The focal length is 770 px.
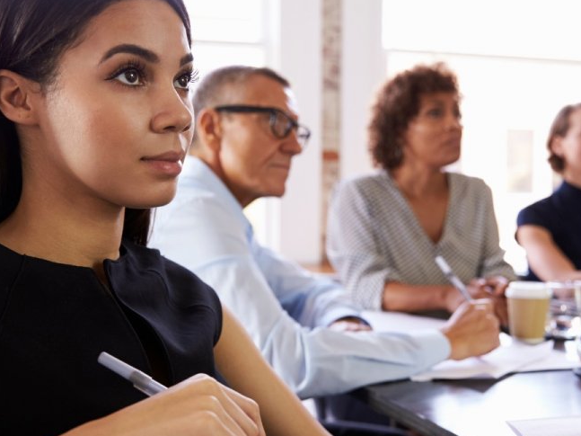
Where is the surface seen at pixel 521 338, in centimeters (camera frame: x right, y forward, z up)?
(54, 181, -28)

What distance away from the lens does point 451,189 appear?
9.50 feet

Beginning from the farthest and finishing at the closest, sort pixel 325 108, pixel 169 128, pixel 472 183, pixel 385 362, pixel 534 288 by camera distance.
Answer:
pixel 325 108 > pixel 472 183 > pixel 534 288 > pixel 385 362 > pixel 169 128

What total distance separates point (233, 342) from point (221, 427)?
37 cm

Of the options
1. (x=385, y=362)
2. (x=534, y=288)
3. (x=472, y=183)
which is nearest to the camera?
(x=385, y=362)

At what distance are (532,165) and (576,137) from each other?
64.7 inches

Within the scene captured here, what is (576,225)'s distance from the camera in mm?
3012

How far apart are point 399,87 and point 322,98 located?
1.20 m

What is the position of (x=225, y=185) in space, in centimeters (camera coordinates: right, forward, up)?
(-16, 197, 8)

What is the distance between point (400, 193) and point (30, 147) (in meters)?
1.93

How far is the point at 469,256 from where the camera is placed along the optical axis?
2.74 meters

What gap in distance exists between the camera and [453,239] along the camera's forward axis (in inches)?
108

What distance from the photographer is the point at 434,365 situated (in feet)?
5.07

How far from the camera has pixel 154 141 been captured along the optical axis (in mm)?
959

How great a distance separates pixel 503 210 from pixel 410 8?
1308 millimetres

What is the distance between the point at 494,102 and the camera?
14.9 ft

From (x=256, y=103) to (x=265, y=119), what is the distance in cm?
4

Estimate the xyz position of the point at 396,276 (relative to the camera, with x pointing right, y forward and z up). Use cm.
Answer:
(36, 264, -20)

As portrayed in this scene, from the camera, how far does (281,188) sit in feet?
6.64

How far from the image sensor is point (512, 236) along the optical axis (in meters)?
4.65

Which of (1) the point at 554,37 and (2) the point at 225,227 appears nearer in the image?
(2) the point at 225,227

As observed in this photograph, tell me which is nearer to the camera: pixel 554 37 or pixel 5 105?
pixel 5 105

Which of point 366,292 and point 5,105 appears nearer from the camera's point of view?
point 5,105
